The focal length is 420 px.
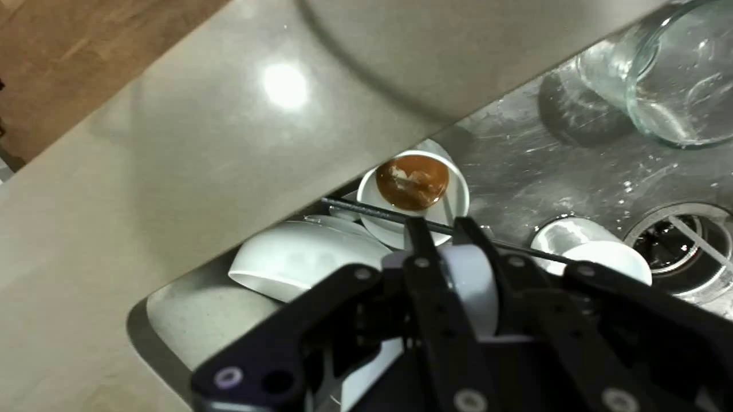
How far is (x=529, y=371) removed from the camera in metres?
0.086

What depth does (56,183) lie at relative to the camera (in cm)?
22.3

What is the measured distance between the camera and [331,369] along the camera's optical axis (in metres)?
0.109

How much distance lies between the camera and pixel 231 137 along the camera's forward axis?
0.662 feet

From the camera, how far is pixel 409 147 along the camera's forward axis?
7.62 inches

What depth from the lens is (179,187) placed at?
216mm

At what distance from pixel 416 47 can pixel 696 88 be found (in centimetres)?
29.8

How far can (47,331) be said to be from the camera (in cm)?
26.9

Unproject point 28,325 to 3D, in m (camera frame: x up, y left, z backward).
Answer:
(-0.076, 0.218, -0.269)

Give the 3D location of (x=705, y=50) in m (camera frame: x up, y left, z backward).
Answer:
(0.123, -0.263, -0.329)

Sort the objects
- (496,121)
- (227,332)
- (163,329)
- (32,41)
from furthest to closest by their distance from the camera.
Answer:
(32,41)
(496,121)
(227,332)
(163,329)

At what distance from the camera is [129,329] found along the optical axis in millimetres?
263

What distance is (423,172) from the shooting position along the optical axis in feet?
1.240

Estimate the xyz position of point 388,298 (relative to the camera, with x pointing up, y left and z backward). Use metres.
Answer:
(-0.026, -0.006, -0.120)

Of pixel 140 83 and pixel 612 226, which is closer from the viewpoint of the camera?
pixel 140 83

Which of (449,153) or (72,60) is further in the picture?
(72,60)

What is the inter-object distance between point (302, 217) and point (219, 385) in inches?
10.80

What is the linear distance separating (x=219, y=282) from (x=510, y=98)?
29.2 cm

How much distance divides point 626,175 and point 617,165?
14mm

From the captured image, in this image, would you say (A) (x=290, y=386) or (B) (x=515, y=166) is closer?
(A) (x=290, y=386)

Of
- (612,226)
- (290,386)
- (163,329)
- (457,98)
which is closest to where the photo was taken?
(290,386)

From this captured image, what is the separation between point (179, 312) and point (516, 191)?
11.96 inches

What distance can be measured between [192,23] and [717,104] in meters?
1.103
